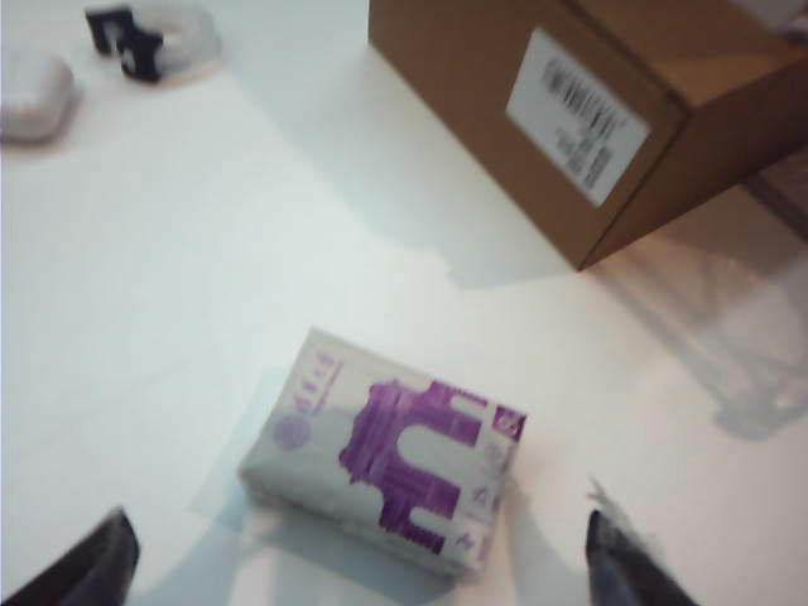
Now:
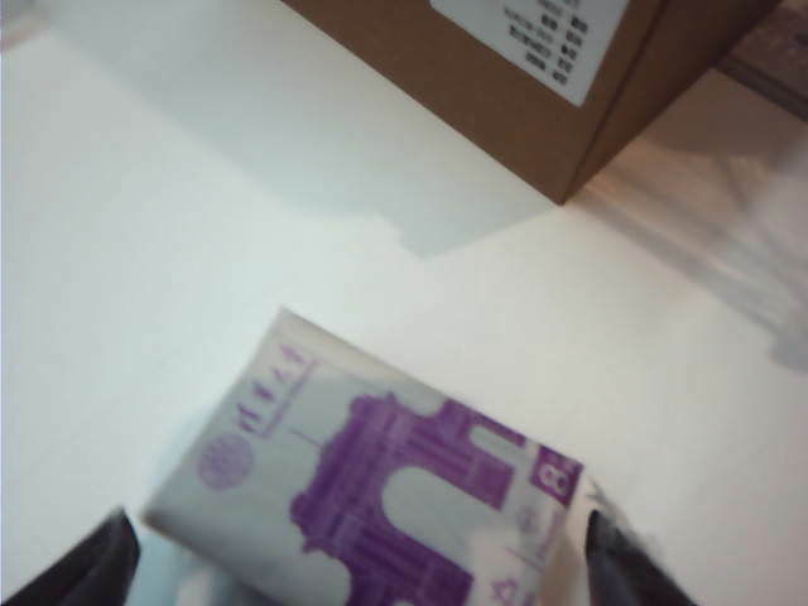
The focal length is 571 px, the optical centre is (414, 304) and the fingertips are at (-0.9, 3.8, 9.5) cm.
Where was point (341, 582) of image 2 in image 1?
[376, 499]
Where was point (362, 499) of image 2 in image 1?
[385, 447]
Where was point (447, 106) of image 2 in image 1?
[506, 183]
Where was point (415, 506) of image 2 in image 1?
[419, 449]
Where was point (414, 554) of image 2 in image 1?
[422, 478]
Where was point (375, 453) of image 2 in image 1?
[390, 419]
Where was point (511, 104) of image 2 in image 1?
[552, 193]
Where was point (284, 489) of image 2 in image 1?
[333, 446]
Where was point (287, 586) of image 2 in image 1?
[340, 506]
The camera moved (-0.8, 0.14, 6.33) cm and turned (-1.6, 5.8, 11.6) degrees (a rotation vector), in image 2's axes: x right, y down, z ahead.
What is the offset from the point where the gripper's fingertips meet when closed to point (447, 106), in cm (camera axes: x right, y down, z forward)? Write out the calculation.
In image 1: (506, 183)
Lens distortion: small
With the camera's turn undone = (506, 183) rotated by (1.6, -5.8, -11.6) degrees = (421, 157)
Shift in y = 157 - 106 = 51 px
Pixels from centre = 157 - 304 = -147 px
Depth = (focal length * move down - pixels from centre * move ahead) / shift = (571 * 0.14 - (-147) * 6.33) / 51 = (79.94 - (-930.51)) / 51 = 1010.45 / 51 = 19.8 cm
Right of the camera = (x - centre x) * depth / focal length = (447 - 414) * 19.8 / 571 = 1.1 cm
Down from the camera = (y - centre y) * depth / focal length = (106 - 304) * 19.8 / 571 = -6.9 cm
From the fingertips = (right, down, depth) - fingertips = (1.1, -6.9, 19.8) - (-0.9, 3.8, 9.5) = (2.0, -10.7, 10.3) cm
Between the fingers? no
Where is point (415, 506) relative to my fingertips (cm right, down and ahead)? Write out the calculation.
In image 1: (419, 449)
Lens distortion: small
With the camera's turn undone = (419, 449) rotated by (1.6, -5.8, -11.6) degrees = (389, 434)
Shift in y = 434 - 506 = -72 px
Pixels from centre = 434 - 304 = 130 px
Depth = (focal length * move down - pixels from centre * move ahead) / shift = (571 * 0.14 - 130 * 6.33) / (-72) = (79.94 - 822.9) / (-72) = -742.96 / (-72) = 10.3 cm
Right of the camera = (x - centre x) * depth / focal length = (415 - 414) * 10.3 / 571 = 0.0 cm
Down from the camera = (y - centre y) * depth / focal length = (506 - 304) * 10.3 / 571 = 3.6 cm
From the fingertips = (right, down, depth) - fingertips = (0.0, 3.6, 10.3) - (-0.9, 3.8, 9.5) = (0.9, -0.2, 0.8) cm
Between the fingers? maybe
